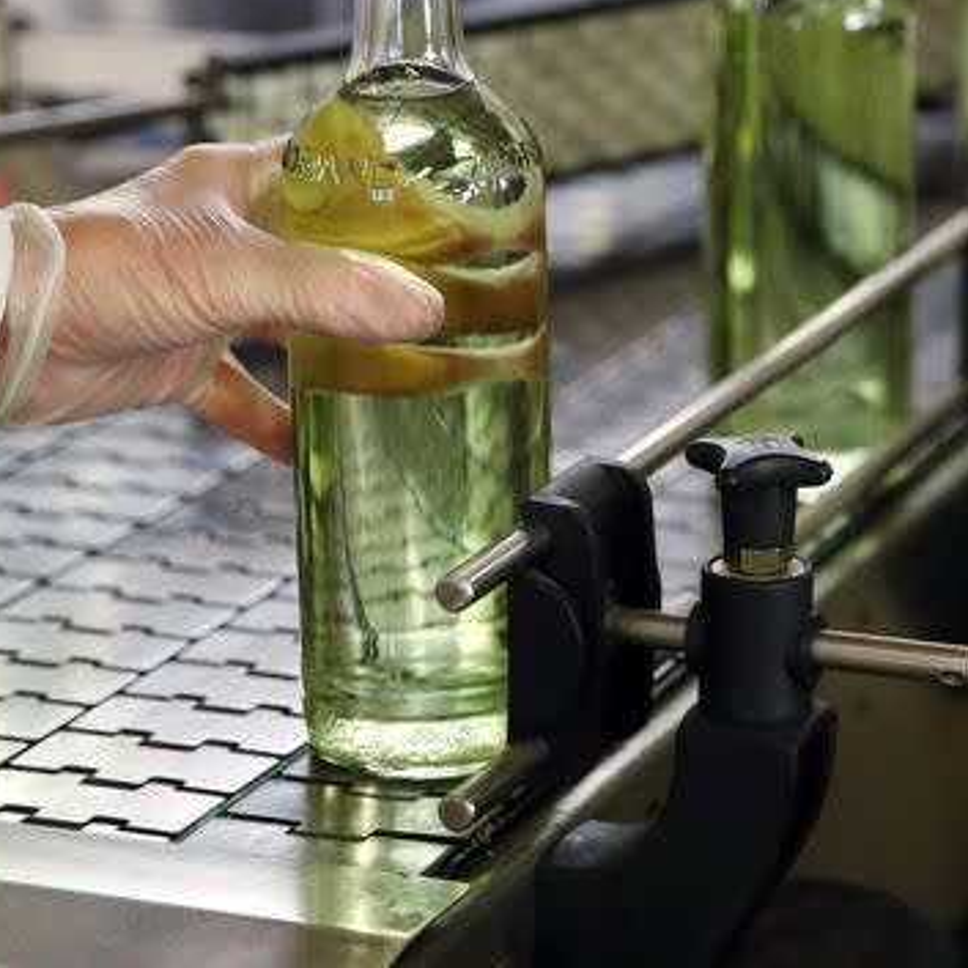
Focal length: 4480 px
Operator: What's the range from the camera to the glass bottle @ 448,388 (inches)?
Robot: The glass bottle @ 448,388 sits about 55.0 inches away.
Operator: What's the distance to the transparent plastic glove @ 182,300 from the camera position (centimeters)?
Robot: The depth is 137.8 centimeters.
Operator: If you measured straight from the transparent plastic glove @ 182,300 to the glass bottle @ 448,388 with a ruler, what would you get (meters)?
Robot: They're about 0.087 meters apart.
